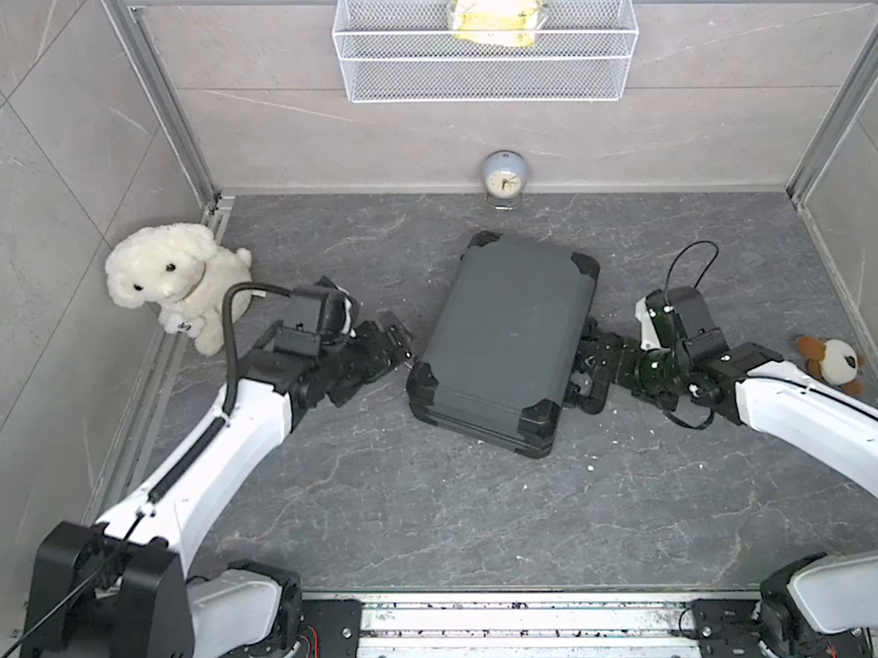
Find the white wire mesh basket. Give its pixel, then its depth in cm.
(388, 43), 91.8 cm
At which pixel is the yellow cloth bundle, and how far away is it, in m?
(494, 3), 0.871 m
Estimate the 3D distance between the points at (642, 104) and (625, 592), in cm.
77.6
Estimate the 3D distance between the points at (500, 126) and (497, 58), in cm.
25.5
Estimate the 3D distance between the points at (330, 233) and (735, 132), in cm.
78.9
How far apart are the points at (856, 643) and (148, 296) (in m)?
1.03
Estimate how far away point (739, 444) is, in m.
0.91
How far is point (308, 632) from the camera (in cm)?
74.3
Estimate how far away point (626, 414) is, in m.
0.93
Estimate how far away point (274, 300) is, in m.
1.08
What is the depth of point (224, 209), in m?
1.24
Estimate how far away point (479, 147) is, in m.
1.19
